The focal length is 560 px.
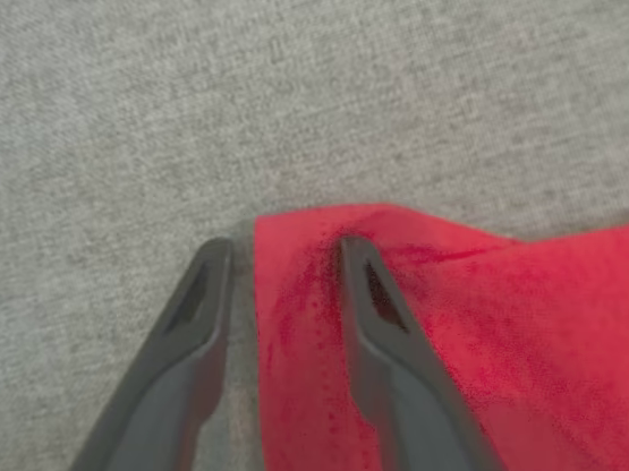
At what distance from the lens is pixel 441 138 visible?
0.098 meters

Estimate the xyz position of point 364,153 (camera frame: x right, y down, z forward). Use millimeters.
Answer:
(9, -15, 99)

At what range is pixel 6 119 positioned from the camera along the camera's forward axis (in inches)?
4.04

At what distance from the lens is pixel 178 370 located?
7.1 cm

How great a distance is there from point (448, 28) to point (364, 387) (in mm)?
63

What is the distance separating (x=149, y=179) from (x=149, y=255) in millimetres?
14

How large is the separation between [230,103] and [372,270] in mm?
40

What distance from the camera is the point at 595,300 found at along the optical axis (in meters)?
0.098

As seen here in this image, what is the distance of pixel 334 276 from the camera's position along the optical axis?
100mm

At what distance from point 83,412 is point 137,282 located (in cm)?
2.6

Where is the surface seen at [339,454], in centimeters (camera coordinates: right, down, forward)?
(0.5, 4.0, 10.2)

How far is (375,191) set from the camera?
98 mm

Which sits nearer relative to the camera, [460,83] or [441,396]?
[441,396]

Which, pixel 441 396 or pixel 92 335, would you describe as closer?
pixel 441 396

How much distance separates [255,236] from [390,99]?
0.111ft

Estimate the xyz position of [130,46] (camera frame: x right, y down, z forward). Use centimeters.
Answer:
(-3.5, -3.6, 10.2)

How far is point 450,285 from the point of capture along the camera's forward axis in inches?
3.92

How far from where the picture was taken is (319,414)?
0.102 metres

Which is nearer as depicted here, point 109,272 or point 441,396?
point 441,396

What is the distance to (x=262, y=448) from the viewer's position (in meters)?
0.103

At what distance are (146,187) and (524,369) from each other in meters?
0.074
